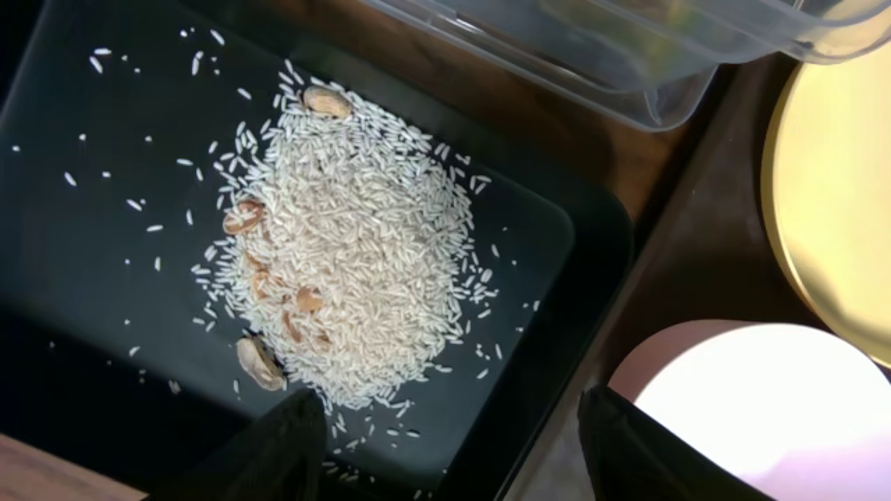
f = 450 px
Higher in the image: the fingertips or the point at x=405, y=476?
the fingertips
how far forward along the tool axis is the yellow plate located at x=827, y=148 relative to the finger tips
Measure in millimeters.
133 mm
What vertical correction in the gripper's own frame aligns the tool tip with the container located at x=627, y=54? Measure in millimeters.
up: 64 mm
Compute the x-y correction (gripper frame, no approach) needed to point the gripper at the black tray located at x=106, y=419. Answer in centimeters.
left: 14.7 cm, down: 7.8 cm
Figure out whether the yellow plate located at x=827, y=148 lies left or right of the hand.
right
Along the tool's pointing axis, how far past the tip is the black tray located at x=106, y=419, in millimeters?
70 mm
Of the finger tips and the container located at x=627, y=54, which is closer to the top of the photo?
the container located at x=627, y=54
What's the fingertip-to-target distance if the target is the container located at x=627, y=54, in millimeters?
161 mm
